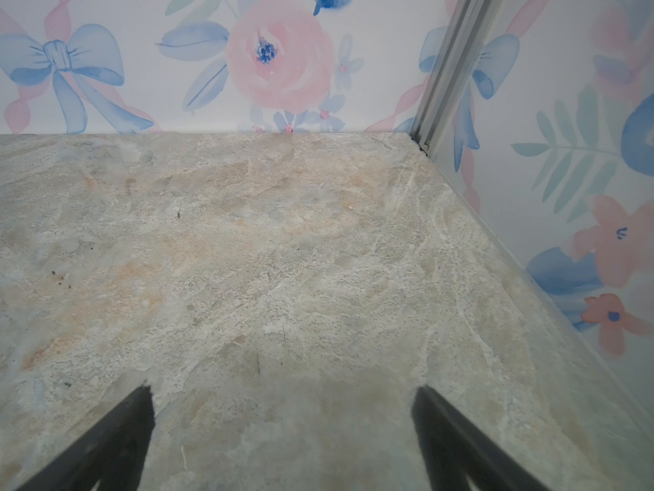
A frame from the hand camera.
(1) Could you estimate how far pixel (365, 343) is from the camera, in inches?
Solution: 8.1 inches
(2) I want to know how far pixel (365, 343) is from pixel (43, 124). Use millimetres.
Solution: 489 millimetres
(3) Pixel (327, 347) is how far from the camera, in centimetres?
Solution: 19.8 centimetres
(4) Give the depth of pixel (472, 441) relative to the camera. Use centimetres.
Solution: 7.4 centimetres
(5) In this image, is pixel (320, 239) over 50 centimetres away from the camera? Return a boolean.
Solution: False
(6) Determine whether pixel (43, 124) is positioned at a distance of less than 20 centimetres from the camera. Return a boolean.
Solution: False
